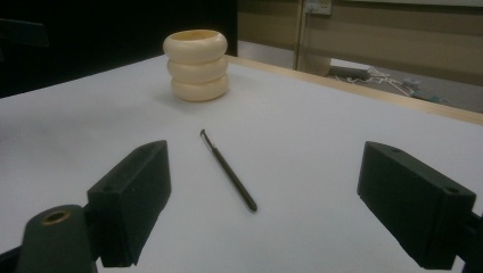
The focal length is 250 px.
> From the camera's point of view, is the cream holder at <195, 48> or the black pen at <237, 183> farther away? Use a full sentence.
For the black pen at <237, 183> versus the cream holder at <195, 48>, the deeper object is the cream holder.
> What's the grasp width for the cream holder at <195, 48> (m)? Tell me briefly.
In reality, the cream holder at <195, 48> is 0.097 meters wide.
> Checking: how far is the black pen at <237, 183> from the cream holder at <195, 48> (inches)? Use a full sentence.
distance from the black pen at <237, 183> to the cream holder at <195, 48> is roughly 8.8 inches
